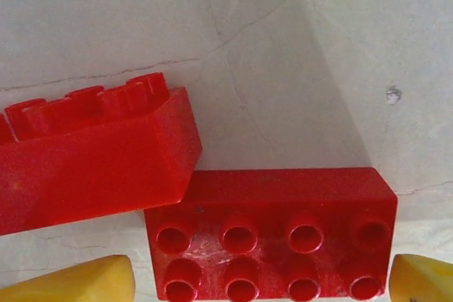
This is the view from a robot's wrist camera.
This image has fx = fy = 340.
Input: To get the studs-up red brick seen at (267, 235) straight ahead of the gripper, up or down in its camera view?
Output: up
